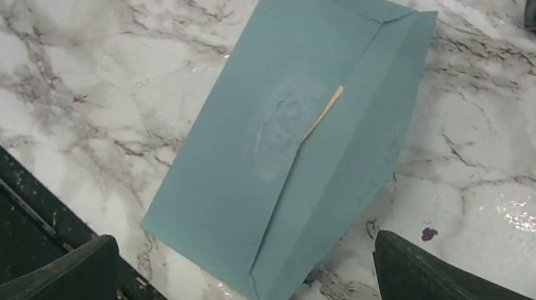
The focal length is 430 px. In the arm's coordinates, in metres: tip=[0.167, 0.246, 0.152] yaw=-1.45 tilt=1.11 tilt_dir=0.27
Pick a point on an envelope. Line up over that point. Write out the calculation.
Envelope: pixel (293, 145)
Where the gripper would land: (316, 259)
Gap right in the picture ≈ -0.015 m
Gap up in the picture ≈ 0.077 m
Picture right, in the arm's axes = (cos(yaw), sin(yaw)) = (cos(-1.45), sin(-1.45)) = (0.121, -0.993)
Picture up, in the arm's axes = (-sin(yaw), cos(yaw)) = (0.993, 0.121)
Move = gap right · picture right + gap up · picture up = -0.015 · (0.121, -0.993) + 0.077 · (0.993, 0.121) = (0.075, 0.024) m
New position = tip + move = (0.167, 0.246) + (0.075, 0.024) = (0.242, 0.270) m
Distance to move = √(0.075² + 0.024²) = 0.079 m
Lined up before the move (within 0.02 m)? 0.079 ≥ 0.02, so no
